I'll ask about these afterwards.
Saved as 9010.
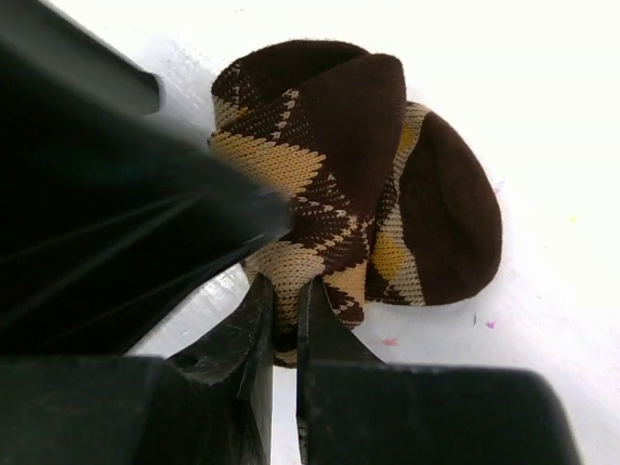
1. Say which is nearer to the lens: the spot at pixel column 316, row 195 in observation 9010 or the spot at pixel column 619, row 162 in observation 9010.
The spot at pixel column 316, row 195 in observation 9010, by the look of it.
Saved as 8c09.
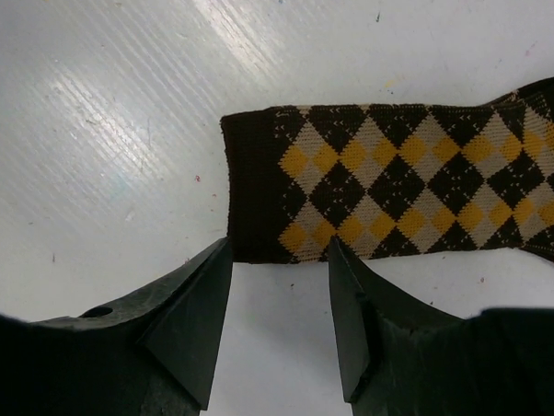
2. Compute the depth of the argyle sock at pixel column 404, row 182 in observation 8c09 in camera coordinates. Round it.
Looks like 18 cm.
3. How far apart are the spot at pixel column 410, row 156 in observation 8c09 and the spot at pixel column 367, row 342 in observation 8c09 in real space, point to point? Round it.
Straight line: 12 cm.
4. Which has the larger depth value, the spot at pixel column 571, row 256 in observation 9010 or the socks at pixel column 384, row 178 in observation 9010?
It would be the spot at pixel column 571, row 256 in observation 9010.
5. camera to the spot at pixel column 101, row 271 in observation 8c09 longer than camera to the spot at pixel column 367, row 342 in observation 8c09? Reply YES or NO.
YES
